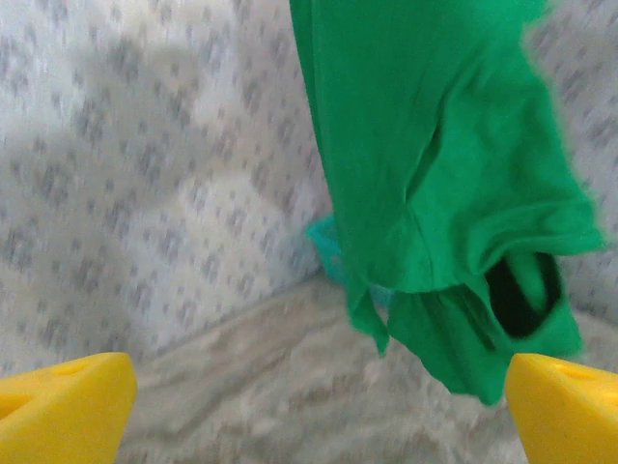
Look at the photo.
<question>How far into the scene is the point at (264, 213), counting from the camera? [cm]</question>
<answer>~67.1cm</answer>
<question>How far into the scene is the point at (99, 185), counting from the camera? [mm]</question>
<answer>~479mm</answer>
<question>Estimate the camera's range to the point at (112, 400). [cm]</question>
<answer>~8.6cm</answer>
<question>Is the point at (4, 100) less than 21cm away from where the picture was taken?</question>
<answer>no</answer>
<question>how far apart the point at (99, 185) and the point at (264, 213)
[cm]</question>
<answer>~26.8cm</answer>
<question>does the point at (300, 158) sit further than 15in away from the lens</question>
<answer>yes</answer>
